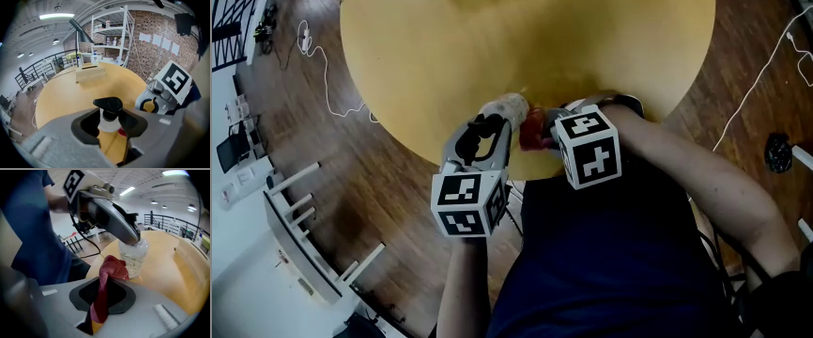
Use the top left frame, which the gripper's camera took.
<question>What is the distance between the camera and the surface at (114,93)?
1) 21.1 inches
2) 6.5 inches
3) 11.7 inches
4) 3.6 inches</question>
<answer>3</answer>
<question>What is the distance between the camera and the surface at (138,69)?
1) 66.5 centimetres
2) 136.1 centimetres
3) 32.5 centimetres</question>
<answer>2</answer>
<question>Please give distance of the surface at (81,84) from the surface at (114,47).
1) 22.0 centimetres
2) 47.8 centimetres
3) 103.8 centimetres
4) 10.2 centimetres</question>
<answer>3</answer>
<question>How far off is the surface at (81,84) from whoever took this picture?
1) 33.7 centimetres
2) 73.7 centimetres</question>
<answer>1</answer>
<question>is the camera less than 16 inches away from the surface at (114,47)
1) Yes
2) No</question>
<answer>2</answer>
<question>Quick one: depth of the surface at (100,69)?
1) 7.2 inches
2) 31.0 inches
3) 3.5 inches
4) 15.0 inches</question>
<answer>4</answer>
